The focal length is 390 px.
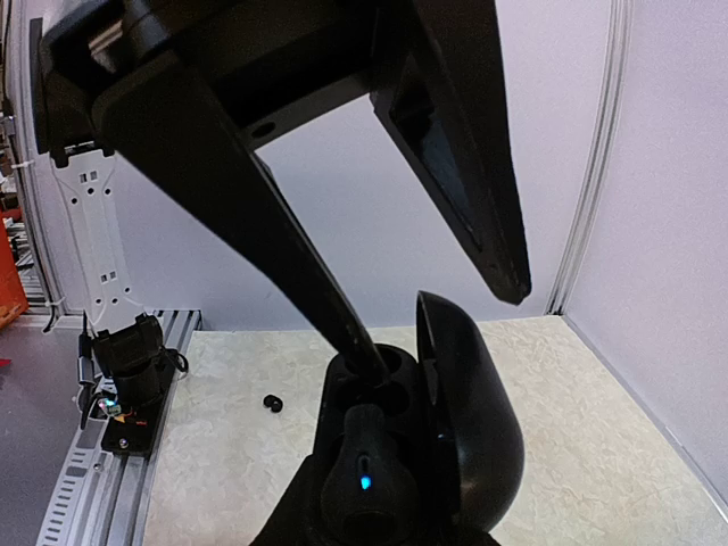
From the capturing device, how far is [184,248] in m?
0.612

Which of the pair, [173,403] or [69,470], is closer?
[69,470]

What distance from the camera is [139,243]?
59.4 cm

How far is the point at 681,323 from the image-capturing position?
462mm

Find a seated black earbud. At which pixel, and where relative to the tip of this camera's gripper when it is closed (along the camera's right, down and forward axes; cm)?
[362,461], offset (-0.2, -2.0, -3.1)

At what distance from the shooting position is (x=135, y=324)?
0.378 meters

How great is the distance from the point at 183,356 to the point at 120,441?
17.6cm

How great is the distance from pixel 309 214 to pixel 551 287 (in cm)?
52.4

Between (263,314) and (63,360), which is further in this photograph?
(263,314)

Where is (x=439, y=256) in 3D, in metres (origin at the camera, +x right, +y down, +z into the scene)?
(0.131, -0.027, 0.683)

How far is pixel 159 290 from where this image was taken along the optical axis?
25.17 inches

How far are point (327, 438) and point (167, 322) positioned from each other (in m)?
0.643

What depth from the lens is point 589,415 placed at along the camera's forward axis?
1.602 feet

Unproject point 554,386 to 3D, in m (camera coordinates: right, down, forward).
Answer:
(0.299, 0.181, 0.548)

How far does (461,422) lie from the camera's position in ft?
0.206

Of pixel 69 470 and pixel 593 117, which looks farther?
pixel 593 117

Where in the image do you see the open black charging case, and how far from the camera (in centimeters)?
[466,421], 6.3 centimeters

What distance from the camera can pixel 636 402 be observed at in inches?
20.77

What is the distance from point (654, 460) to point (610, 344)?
26.6cm
